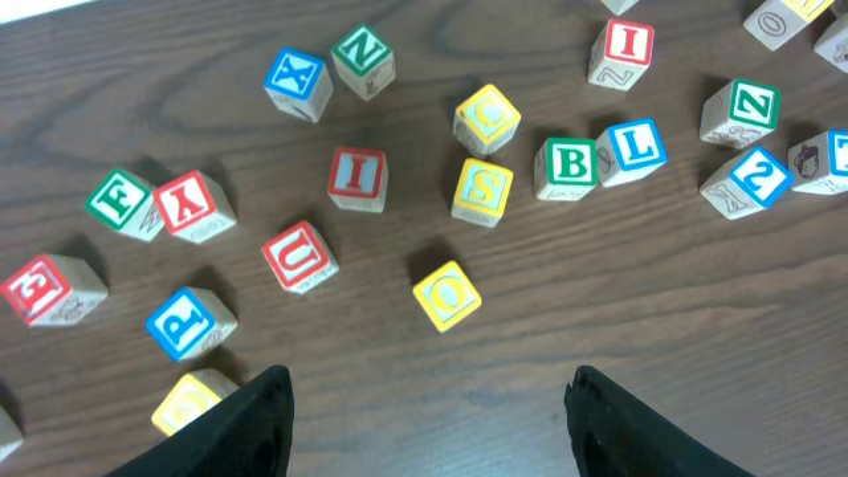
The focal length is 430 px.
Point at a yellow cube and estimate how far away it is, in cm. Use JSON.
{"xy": [445, 293], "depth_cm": 24.1}
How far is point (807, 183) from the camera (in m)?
0.27
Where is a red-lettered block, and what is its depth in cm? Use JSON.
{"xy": [192, 203], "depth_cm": 25.0}
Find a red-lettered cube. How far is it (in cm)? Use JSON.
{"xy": [54, 290], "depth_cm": 23.9}
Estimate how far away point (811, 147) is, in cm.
27.1
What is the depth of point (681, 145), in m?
0.29
